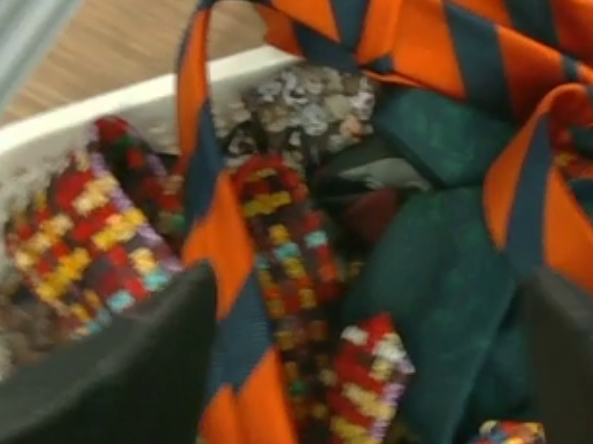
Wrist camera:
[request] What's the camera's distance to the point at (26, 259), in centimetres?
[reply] Roughly 29.4 cm from the viewpoint.
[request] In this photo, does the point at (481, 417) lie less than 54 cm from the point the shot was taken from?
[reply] yes
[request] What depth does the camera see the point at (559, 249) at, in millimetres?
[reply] Maybe 250 mm.
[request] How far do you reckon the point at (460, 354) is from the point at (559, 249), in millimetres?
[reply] It's about 50 mm.
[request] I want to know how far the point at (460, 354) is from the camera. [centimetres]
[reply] The point at (460, 354) sits about 26.3 cm away.
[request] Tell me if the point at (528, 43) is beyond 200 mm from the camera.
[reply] yes
